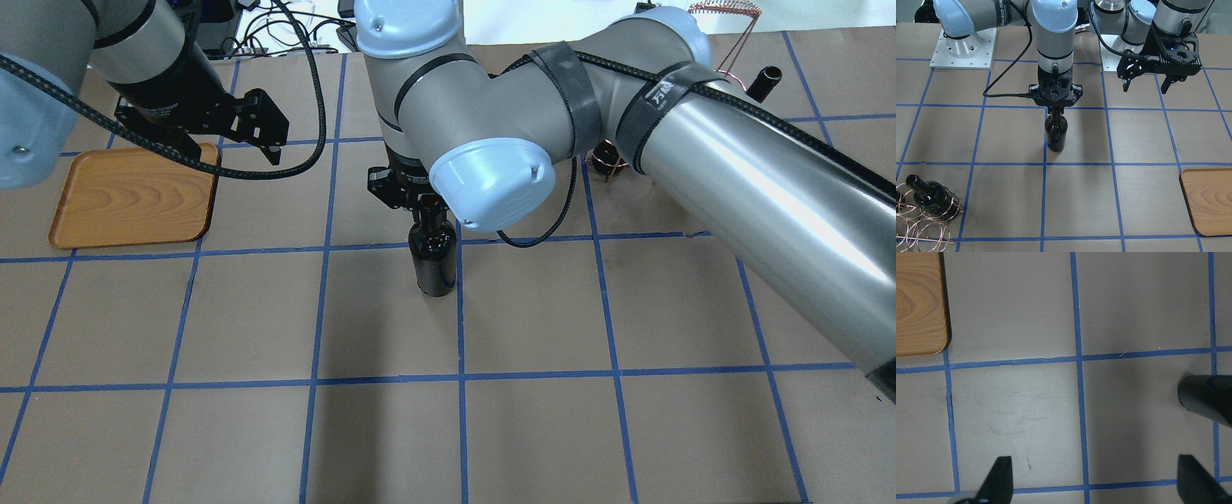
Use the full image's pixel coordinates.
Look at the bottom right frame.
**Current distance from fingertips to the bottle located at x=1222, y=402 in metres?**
Roughly 0.259 metres.

